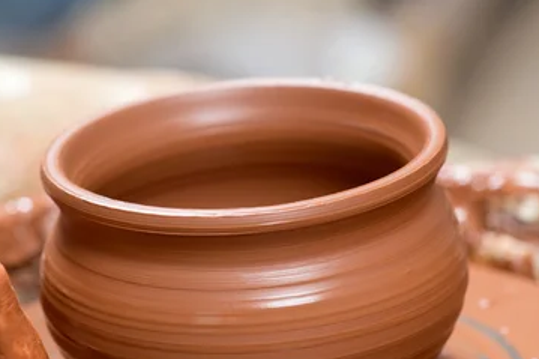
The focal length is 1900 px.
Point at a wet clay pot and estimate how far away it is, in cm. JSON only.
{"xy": [252, 263], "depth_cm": 62.0}
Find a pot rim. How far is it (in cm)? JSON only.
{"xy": [257, 214], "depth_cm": 61.0}
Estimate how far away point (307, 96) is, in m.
0.722
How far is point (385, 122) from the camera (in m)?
0.692
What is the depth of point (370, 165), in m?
0.710
